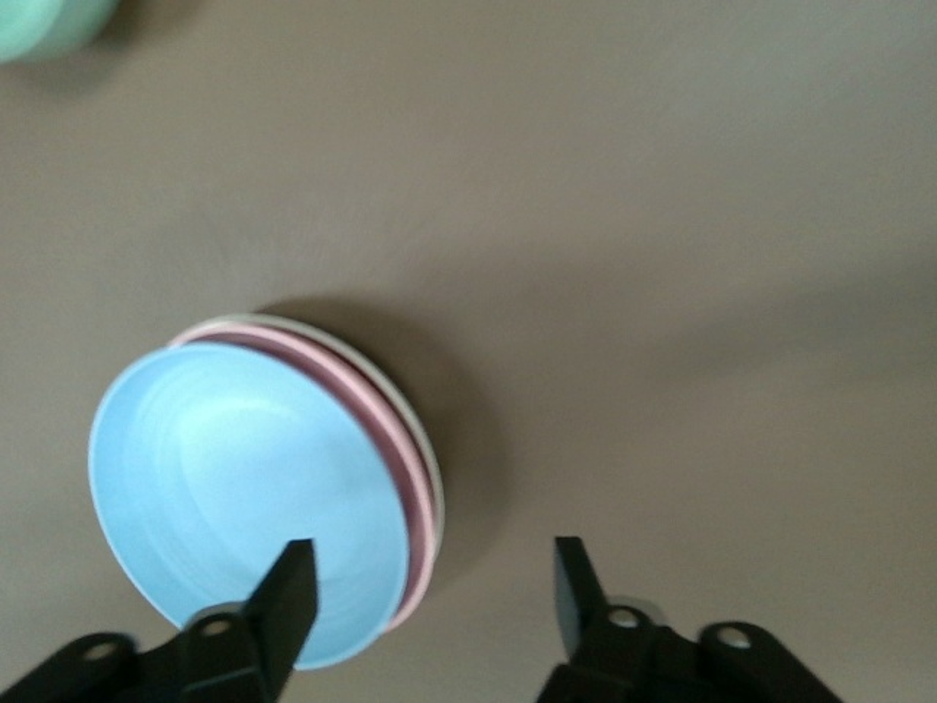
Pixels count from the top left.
<question>How much farther forward along the gripper's axis is the pink plate located at (x=396, y=447) than the fingertips?</question>
<answer>~11.4 centimeters</answer>
<question>how far to the beige plate located at (x=413, y=416) from the fingertips</question>
<answer>~14.2 centimeters</answer>
<question>Along the approach direction, how far must the gripper still advance to reach the blue plate located at (x=242, y=500)?</question>
<answer>~16.0 centimeters</answer>
